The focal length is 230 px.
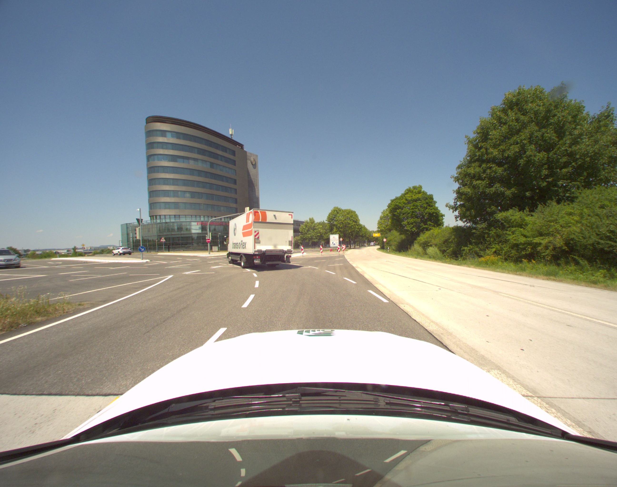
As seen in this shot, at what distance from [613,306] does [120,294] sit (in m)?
13.7

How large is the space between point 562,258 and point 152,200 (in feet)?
272

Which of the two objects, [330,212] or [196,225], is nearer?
[196,225]

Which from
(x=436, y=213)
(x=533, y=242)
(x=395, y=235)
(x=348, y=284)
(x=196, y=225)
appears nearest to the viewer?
(x=348, y=284)

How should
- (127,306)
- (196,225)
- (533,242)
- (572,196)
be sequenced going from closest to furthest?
(127,306), (533,242), (572,196), (196,225)

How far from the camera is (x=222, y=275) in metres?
12.3

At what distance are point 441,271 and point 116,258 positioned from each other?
114 ft

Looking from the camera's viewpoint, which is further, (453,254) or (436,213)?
(436,213)

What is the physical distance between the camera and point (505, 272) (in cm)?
1195

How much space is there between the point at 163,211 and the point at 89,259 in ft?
153

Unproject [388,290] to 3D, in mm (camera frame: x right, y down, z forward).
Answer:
(2439, 1540, 7403)

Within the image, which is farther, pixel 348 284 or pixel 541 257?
pixel 541 257

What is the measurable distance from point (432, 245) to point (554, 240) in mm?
14544

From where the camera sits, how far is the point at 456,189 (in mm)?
20836

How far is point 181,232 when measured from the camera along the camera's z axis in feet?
205

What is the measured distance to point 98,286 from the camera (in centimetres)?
921

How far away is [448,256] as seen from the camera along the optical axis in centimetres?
2391

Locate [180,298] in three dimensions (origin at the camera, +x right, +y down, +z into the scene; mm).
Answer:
(-3849, 1631, 6718)

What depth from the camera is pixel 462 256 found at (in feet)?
68.2

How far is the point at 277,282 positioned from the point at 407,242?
35.8 metres

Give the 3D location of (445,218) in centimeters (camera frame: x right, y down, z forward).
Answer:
(2265, -397, 3925)

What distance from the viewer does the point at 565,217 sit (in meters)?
11.9

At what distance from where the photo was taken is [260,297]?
671cm
